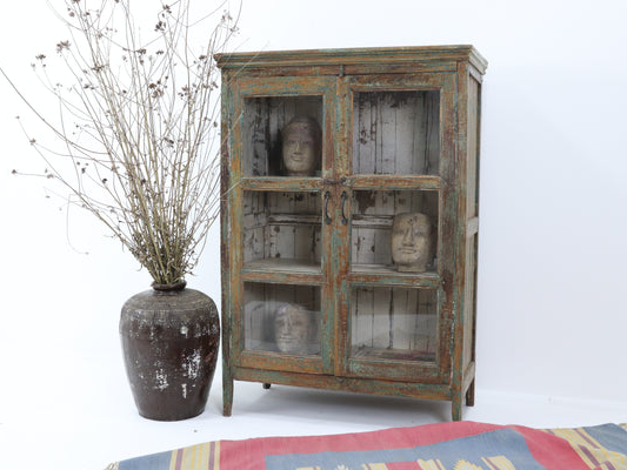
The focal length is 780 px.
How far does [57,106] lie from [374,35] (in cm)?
174

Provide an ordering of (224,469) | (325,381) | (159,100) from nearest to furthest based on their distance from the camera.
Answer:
(224,469), (325,381), (159,100)

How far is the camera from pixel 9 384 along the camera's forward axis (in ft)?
12.3

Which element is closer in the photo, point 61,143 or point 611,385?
point 611,385

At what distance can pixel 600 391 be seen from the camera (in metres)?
3.49

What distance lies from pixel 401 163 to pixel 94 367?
6.69ft

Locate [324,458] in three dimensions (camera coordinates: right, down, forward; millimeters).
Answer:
(37, 786, 2725)

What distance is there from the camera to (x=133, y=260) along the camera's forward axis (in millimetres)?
4144

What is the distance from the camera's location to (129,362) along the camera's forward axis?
3.26 meters

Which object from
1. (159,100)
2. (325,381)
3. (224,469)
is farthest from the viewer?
(159,100)

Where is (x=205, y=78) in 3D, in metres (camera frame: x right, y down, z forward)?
(-0.52, -0.75, 3.71)

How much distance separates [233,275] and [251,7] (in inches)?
54.1

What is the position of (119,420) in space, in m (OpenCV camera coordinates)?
(-0.82, 0.78, 3.28)

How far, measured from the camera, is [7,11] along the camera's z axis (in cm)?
419

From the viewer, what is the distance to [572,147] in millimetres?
3429

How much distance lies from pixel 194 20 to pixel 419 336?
1.94 meters

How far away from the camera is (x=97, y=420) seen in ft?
10.8

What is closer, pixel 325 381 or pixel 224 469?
pixel 224 469

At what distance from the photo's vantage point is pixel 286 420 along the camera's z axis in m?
3.30

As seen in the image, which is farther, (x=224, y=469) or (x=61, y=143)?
(x=61, y=143)

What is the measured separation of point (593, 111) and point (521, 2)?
1.89 feet

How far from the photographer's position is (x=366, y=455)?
2.76 meters

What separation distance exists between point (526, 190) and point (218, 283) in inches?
62.7
